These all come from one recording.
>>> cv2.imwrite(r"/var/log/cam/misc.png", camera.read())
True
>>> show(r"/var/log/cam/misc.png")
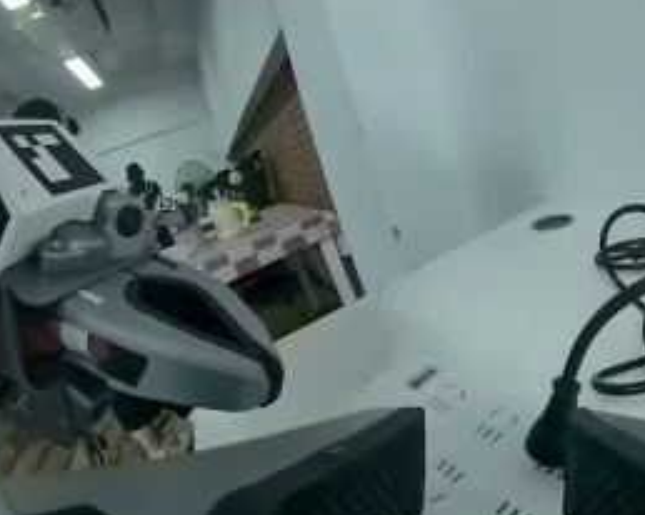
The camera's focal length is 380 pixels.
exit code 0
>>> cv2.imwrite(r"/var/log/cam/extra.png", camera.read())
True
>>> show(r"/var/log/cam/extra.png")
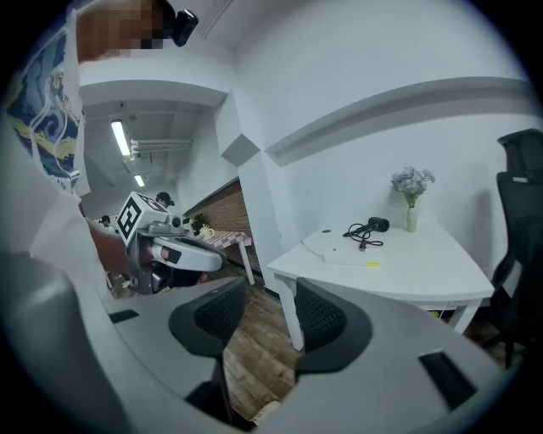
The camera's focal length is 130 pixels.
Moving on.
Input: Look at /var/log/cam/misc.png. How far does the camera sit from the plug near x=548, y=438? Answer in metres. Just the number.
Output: 0.14
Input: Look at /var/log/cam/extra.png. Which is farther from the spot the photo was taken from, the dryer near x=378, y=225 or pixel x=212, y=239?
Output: pixel x=212, y=239
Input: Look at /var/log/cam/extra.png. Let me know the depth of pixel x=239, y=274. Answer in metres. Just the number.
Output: 2.06
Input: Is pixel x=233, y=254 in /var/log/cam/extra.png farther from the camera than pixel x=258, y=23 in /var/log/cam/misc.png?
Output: Yes.
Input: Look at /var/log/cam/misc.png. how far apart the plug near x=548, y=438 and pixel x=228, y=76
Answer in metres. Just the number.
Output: 3.29
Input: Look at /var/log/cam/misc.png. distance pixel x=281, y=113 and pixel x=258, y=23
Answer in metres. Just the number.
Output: 0.80
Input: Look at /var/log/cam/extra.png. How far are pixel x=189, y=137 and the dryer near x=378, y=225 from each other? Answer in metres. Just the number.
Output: 3.95
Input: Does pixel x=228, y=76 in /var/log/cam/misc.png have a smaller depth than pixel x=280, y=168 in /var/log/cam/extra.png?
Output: No.
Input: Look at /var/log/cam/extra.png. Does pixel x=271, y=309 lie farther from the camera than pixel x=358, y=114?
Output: Yes.
